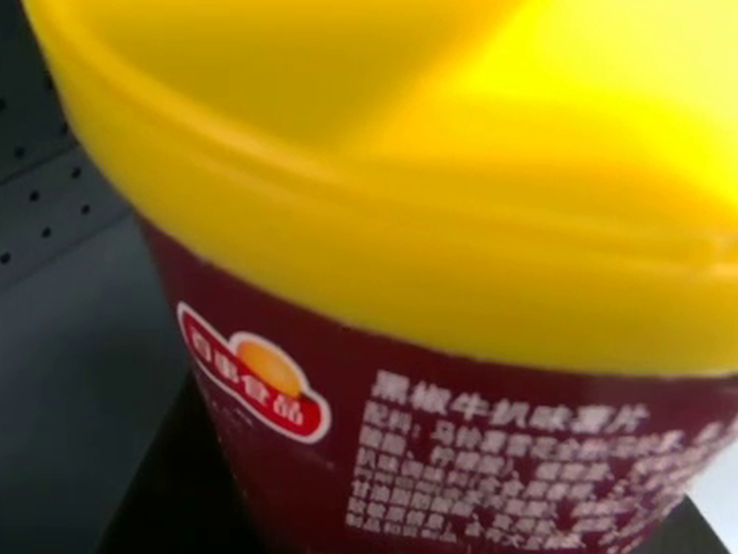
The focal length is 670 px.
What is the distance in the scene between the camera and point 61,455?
271mm

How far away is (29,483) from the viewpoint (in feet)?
0.853

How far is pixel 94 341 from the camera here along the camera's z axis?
12.25 inches

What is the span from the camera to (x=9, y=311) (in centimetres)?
31.1

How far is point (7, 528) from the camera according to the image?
24.7 centimetres

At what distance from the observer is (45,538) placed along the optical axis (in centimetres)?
24.7

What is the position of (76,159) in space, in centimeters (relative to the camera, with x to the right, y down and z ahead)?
(-14.6, -5.9, 32.5)

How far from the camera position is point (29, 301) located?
31.7 cm

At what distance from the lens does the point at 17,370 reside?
0.293 meters

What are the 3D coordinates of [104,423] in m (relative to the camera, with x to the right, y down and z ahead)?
(-0.118, 0.065, 0.284)

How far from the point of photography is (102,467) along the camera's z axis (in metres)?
0.271
